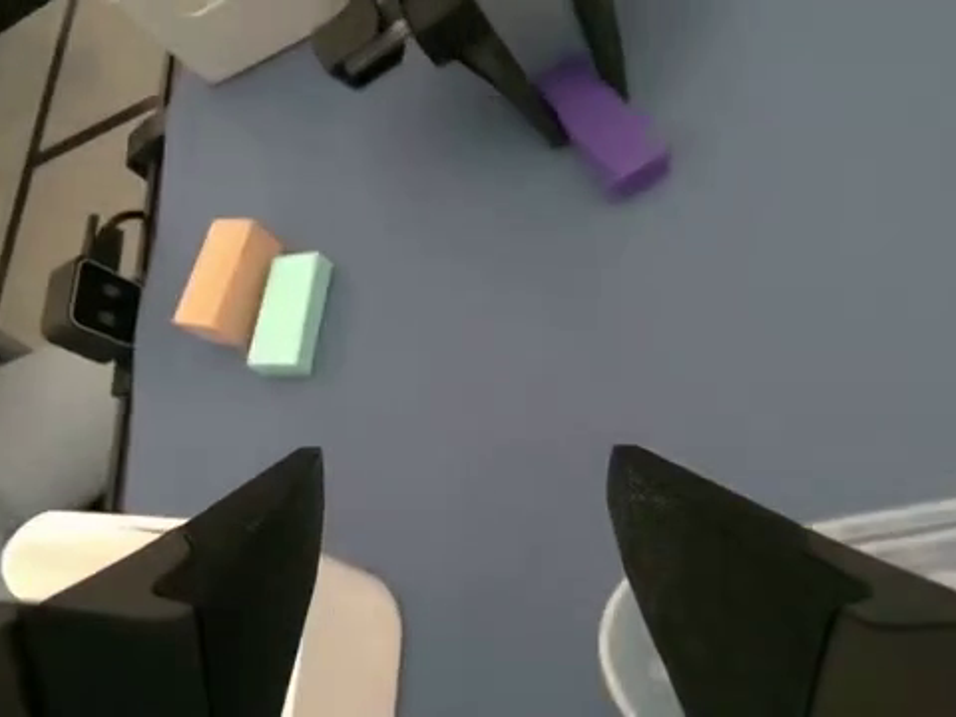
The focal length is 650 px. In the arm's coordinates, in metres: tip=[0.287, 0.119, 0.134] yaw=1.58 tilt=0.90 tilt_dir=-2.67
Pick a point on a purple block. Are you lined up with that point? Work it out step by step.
Purple block: pixel (608, 130)
Where the gripper would land, going straight down: (634, 559)
Offset right in the picture ≈ 0.018 m (measured in the arm's xy plane; from this camera angle, the point appears left of the landing spot)
Offset up in the picture ≈ 0.169 m
Picture right, in the arm's axes = (cos(yaw), sin(yaw)) = (cos(1.58), sin(1.58)) = (-0.009, 1.000)
Picture up, in the arm's axes = (-sin(yaw), cos(yaw)) = (-1.000, -0.009)
Move = offset right × picture right + offset up × picture up = 0.018 × (-0.009, 1.000) + 0.169 × (-1.000, -0.009) = (-0.169, 0.016) m
New position = tip + move = (0.287, 0.119) + (-0.169, 0.016) = (0.118, 0.135) m
Distance to move = √((-0.169)² + 0.016²) = 0.170 m
Lined up (within 0.02 m)? 0.170 ≥ 0.02, so no
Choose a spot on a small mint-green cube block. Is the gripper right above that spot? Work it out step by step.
Small mint-green cube block: pixel (285, 337)
Where the gripper would land, going straight down: (634, 559)
Offset right in the picture ≈ -0.140 m
Offset up in the picture ≈ 0.108 m
Picture right, in the arm's axes = (cos(yaw), sin(yaw)) = (cos(1.58), sin(1.58)) = (-0.009, 1.000)
Picture up, in the arm's axes = (-sin(yaw), cos(yaw)) = (-1.000, -0.009)
Move = offset right × picture right + offset up × picture up = -0.140 × (-0.009, 1.000) + 0.108 × (-1.000, -0.009) = (-0.107, -0.141) m
New position = tip + move = (0.287, 0.119) + (-0.107, -0.141) = (0.180, -0.022) m
Distance to move = √((-0.107)² + (-0.141)²) = 0.177 m
Lined up (within 0.02 m)? 0.177 ≥ 0.02, so no
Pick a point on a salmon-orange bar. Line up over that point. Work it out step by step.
Salmon-orange bar: pixel (220, 305)
Where the gripper would land, going straight down: (634, 559)
Offset right in the picture ≈ -0.173 m
Offset up in the picture ≈ 0.129 m
Picture right, in the arm's axes = (cos(yaw), sin(yaw)) = (cos(1.58), sin(1.58)) = (-0.009, 1.000)
Picture up, in the arm's axes = (-sin(yaw), cos(yaw)) = (-1.000, -0.009)
Move = offset right × picture right + offset up × picture up = -0.173 × (-0.009, 1.000) + 0.129 × (-1.000, -0.009) = (-0.127, -0.174) m
New position = tip + move = (0.287, 0.119) + (-0.127, -0.174) = (0.160, -0.055) m
Distance to move = √((-0.127)² + (-0.174)²) = 0.215 m
Lined up already (within 0.02 m)? 0.215 ≥ 0.02, so no
